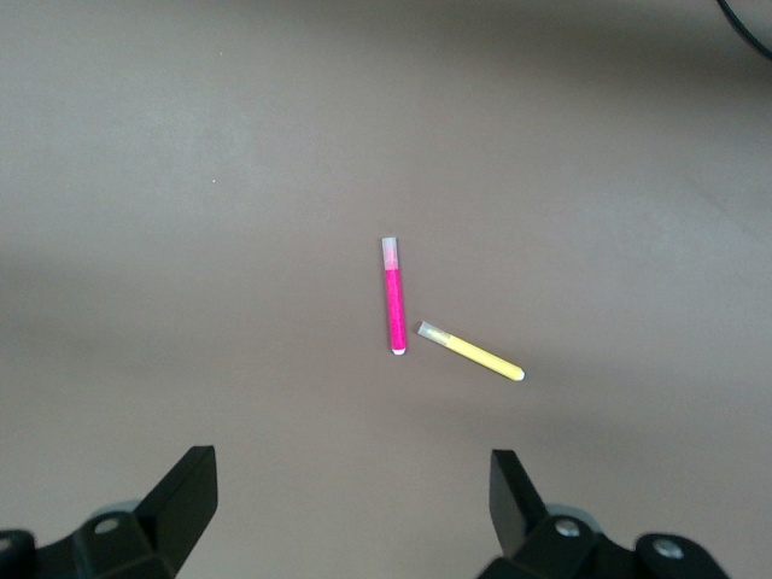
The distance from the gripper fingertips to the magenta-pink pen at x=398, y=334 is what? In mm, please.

The fingertips are 367 mm from the magenta-pink pen at x=398, y=334.

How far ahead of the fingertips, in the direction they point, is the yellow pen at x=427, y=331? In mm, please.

Around 366 mm forward.

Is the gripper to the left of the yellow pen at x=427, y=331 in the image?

yes

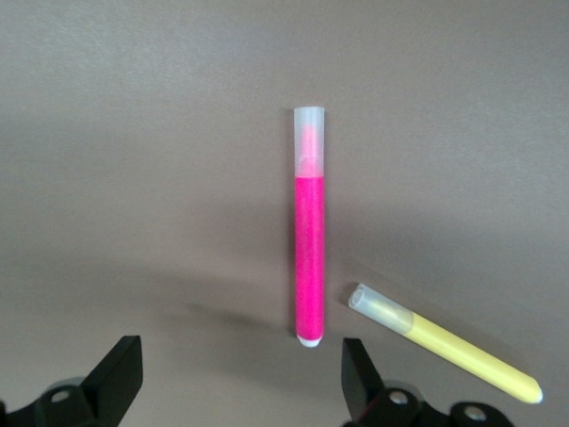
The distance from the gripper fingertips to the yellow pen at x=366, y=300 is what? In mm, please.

The fingertips are 78 mm from the yellow pen at x=366, y=300.

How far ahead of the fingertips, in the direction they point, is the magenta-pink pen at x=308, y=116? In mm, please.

Around 31 mm forward.

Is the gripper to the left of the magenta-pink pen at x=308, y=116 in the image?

yes

